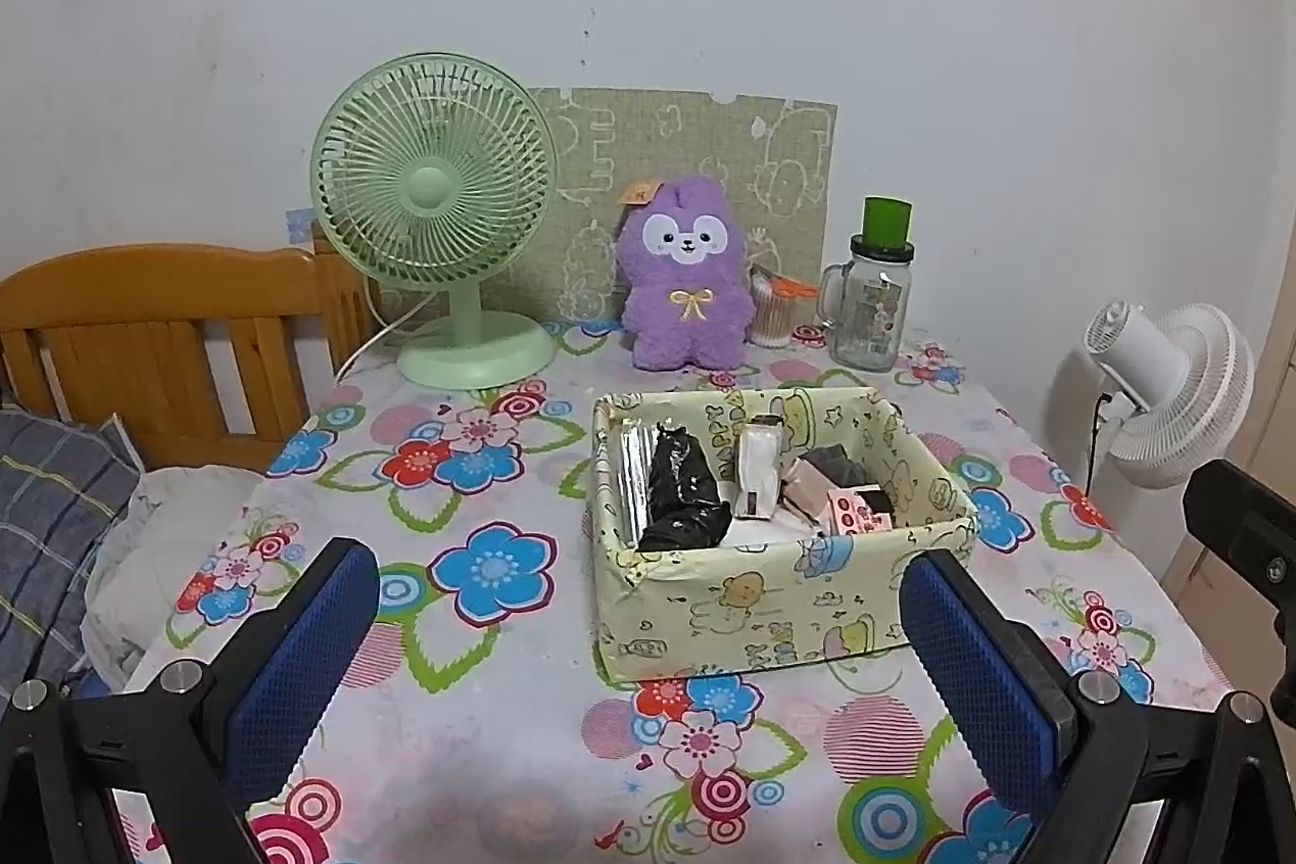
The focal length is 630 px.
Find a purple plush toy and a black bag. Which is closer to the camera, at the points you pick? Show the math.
Purple plush toy: at (686, 277), depth ≈ 64.1 cm
Black bag: at (681, 494), depth ≈ 32.9 cm
Compare the depths: 32.9 < 64.1
Answer: black bag
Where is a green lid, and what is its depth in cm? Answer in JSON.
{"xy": [886, 223], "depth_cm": 60.8}
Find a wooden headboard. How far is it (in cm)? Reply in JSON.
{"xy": [150, 346], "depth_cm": 73.1}
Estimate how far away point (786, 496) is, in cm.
37.2
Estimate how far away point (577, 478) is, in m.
0.483
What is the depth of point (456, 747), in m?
0.265
